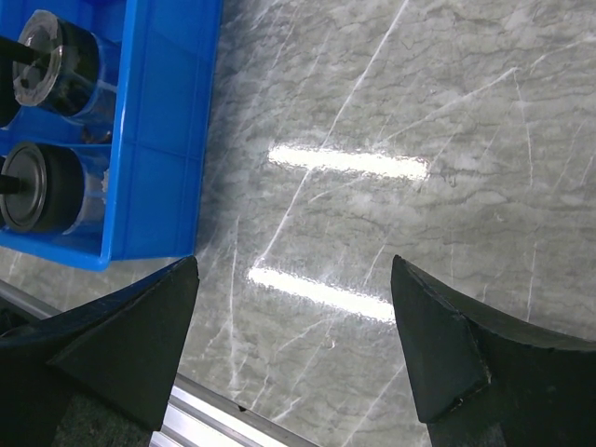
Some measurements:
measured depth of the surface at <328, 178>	26.2 cm.
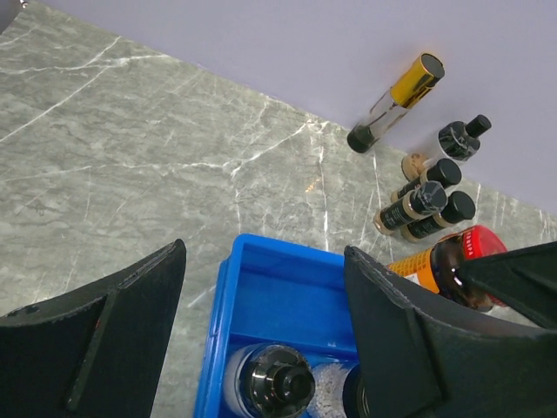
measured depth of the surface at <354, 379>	29.8 cm.
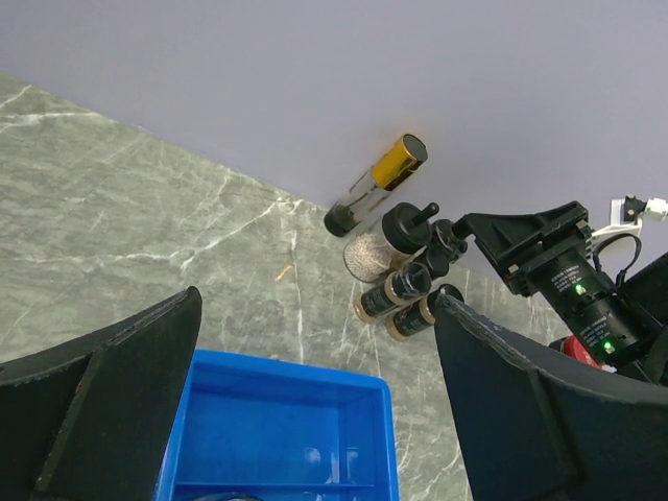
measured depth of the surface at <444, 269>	50.0 cm.
